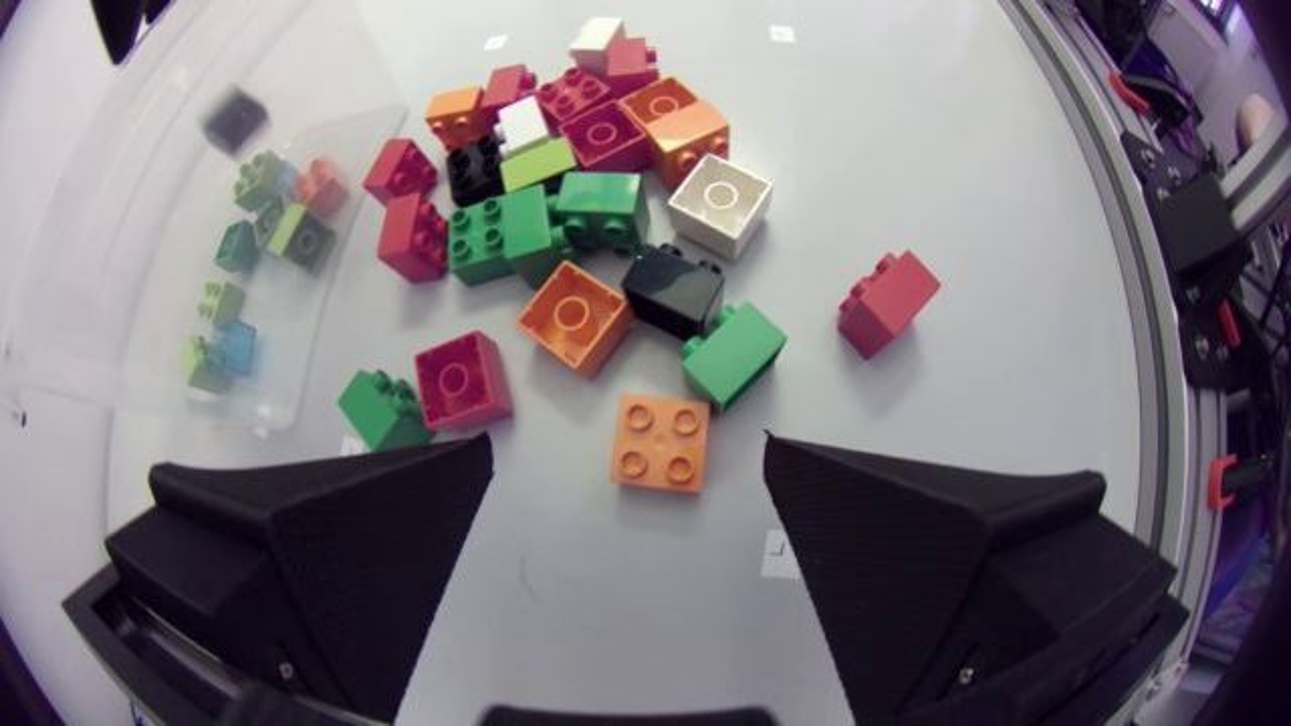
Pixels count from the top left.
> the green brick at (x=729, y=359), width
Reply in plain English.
I'd say 0.8 in.
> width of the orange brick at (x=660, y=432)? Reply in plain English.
1.2 in, roughly.
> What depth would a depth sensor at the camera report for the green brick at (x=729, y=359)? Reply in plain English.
That's 5.7 in.
